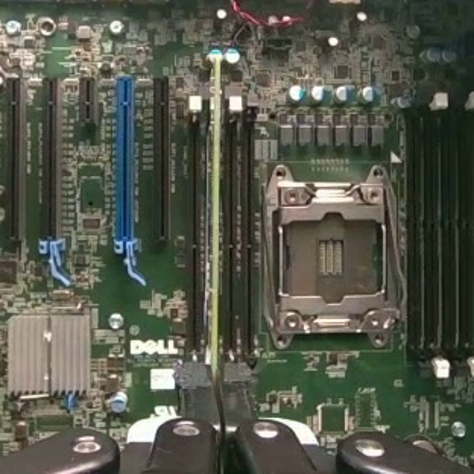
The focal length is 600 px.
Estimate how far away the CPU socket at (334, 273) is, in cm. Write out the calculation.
Physical size ≈ 8.4 cm
Edge pixels: (334, 183), (334, 333)
Size in the image = 333 - 183 = 150 px
Distance from the camera = focal length × physical size / size in the image = 600 × 8.4 / 150 = 33.6 cm
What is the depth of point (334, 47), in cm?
34.2
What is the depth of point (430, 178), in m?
0.341
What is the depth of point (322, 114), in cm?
34.1
